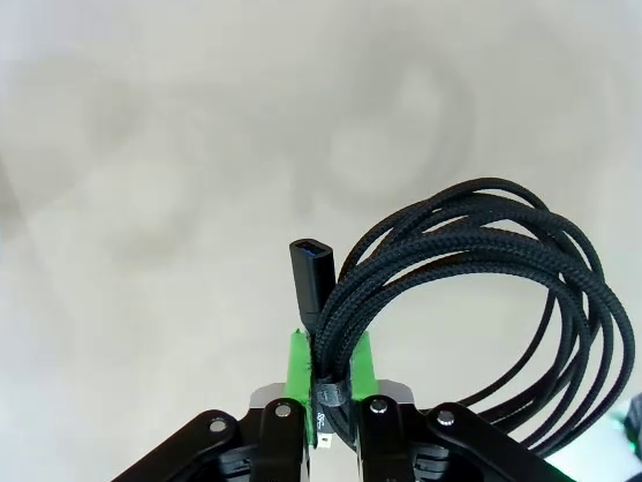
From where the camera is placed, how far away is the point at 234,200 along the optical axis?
27.4 cm

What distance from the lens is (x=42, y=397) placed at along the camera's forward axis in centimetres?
29.7

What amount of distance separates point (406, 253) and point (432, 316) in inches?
8.25

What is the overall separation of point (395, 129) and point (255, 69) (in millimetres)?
101

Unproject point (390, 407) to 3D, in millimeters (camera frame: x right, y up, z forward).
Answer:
(18, -44, 103)

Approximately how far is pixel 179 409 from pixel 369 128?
0.267 meters

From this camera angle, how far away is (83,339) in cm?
28.7

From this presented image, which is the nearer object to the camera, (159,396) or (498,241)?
(498,241)

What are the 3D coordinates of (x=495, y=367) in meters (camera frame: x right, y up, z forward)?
(0.158, -0.114, 0.345)

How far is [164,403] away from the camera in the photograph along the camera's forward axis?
31.3 cm

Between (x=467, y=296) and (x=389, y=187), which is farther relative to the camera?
(x=467, y=296)

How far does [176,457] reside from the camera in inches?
3.51

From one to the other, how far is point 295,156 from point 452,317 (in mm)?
178

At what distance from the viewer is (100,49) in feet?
0.759

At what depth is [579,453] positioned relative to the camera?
0.546m

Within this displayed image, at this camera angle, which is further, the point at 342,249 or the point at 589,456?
the point at 589,456

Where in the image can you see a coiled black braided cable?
(507, 280)

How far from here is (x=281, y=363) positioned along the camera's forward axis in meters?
0.315
